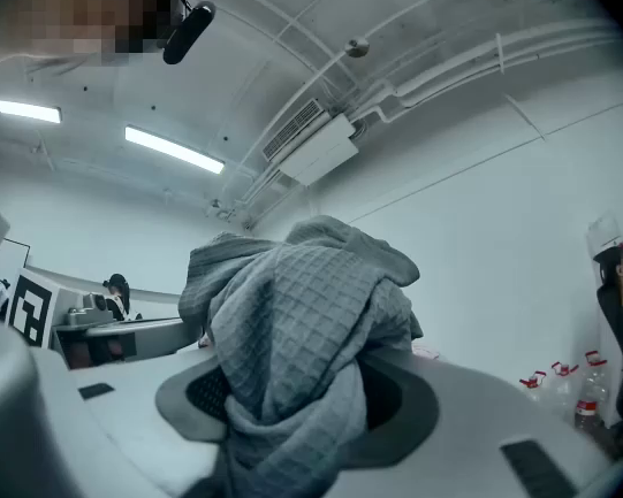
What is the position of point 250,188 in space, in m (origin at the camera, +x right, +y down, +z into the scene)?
(-0.976, -0.997, 2.625)

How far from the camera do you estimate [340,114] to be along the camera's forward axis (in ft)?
4.948

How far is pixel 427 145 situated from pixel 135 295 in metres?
4.320

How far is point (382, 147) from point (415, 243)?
4.209ft

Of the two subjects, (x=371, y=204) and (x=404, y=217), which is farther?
(x=371, y=204)

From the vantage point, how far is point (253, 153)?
2.331 meters

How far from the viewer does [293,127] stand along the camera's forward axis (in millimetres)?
1658

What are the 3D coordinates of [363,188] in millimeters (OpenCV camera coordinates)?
(641, -745, 2052)

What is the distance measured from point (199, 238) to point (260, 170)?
5.444 ft

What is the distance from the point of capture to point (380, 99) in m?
1.341

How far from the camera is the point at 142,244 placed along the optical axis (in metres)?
2.039

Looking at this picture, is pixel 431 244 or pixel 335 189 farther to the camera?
pixel 335 189

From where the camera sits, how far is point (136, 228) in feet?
6.593

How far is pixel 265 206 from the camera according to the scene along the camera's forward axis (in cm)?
329.4

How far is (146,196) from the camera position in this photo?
221.0cm

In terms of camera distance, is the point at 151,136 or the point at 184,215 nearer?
the point at 151,136

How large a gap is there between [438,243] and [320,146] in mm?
1570
